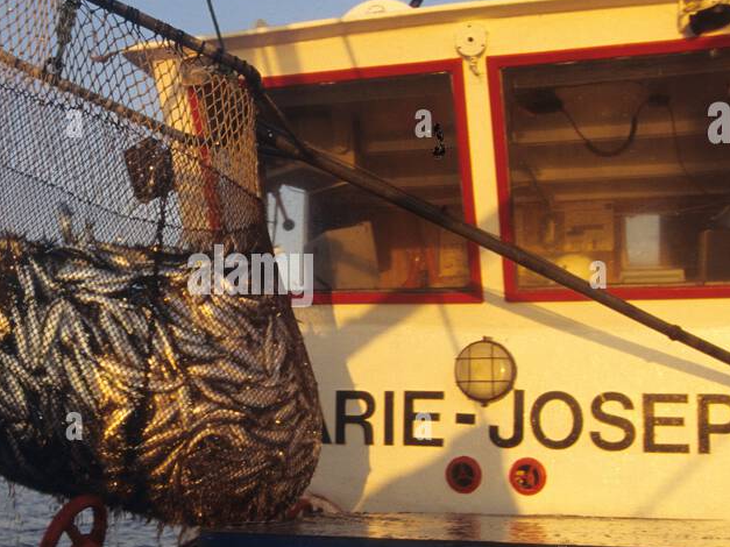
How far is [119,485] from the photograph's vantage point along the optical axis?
9.85 feet

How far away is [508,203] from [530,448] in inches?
43.5

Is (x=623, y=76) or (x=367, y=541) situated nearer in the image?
(x=367, y=541)

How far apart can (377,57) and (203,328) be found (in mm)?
2132

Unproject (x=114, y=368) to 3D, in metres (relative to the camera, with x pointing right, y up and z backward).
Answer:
(-0.72, -0.27, -2.90)

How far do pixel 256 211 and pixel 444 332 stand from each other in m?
1.47

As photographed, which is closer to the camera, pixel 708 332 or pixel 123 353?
pixel 123 353

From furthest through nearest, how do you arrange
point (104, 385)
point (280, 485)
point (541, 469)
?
point (541, 469)
point (280, 485)
point (104, 385)

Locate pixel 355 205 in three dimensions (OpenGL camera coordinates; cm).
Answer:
(-5, 33, -515)

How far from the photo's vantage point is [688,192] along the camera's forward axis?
500cm

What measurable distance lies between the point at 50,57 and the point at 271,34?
6.56 feet

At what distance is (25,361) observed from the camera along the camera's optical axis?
285cm

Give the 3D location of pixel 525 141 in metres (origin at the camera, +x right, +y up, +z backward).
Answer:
(0.72, 0.60, -4.84)

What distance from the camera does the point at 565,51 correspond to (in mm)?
4701

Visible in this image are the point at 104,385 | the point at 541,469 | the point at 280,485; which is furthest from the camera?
the point at 541,469

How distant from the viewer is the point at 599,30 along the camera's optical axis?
4.70 metres

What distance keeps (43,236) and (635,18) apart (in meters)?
2.88

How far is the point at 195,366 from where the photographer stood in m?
3.05

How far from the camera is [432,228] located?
5.03m

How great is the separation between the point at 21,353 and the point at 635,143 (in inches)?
125

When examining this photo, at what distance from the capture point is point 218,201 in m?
3.34

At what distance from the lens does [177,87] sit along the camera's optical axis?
11.7 feet

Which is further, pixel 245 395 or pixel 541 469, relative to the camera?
pixel 541 469
